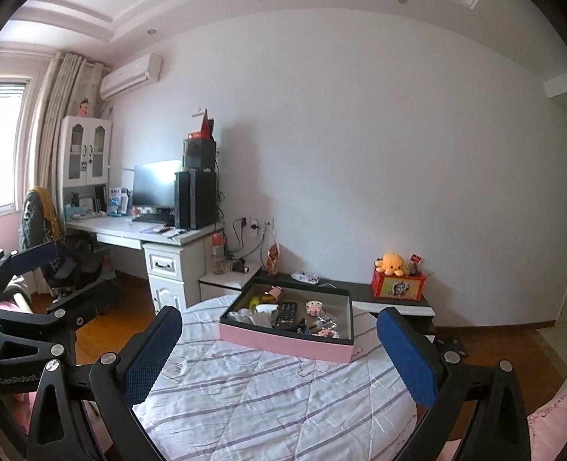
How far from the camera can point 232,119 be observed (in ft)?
5.01

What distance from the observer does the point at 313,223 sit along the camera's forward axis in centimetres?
152.5

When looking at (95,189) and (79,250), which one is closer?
(79,250)

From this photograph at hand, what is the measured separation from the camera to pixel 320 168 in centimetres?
146.1

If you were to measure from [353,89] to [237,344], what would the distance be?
5.223ft

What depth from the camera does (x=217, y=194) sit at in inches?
64.23

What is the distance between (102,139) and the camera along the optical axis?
1716mm

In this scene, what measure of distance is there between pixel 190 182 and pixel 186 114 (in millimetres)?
745

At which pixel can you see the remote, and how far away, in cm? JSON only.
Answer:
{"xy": [285, 314], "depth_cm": 52.2}

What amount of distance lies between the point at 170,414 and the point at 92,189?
2528 mm

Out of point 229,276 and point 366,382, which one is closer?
point 366,382

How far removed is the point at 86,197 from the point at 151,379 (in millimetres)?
2602

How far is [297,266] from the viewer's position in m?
1.59

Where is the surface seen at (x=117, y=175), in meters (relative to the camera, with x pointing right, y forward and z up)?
(-1.645, 1.856, 0.577)

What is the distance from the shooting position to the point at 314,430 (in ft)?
0.79

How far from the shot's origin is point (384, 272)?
1.29m

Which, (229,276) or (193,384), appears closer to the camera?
(193,384)

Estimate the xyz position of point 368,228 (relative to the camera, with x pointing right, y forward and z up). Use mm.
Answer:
(556, 1455, 14)
